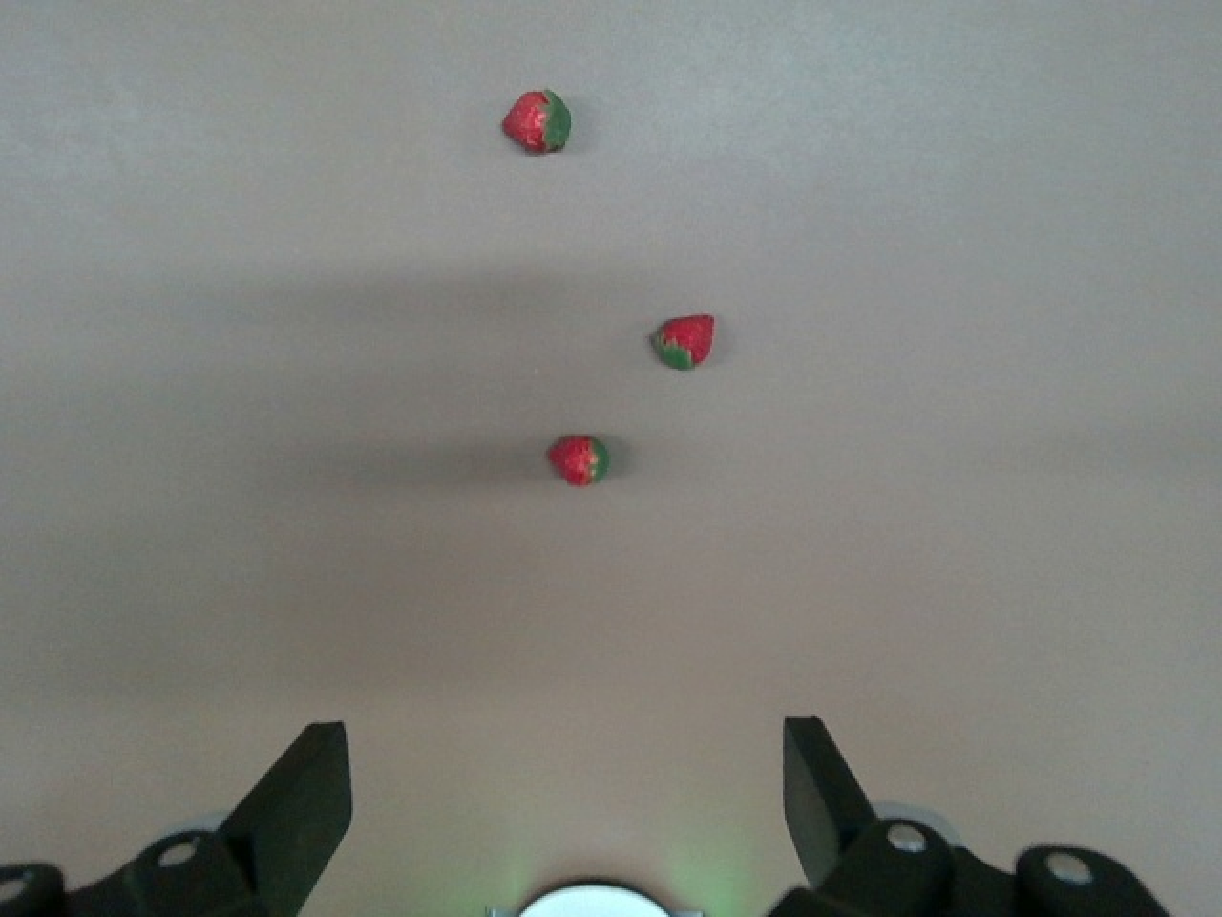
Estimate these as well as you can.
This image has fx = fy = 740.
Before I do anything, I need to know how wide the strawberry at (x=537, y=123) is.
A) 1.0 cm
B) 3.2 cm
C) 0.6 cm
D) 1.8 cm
B) 3.2 cm
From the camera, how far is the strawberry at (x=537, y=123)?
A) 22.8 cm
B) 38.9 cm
B) 38.9 cm
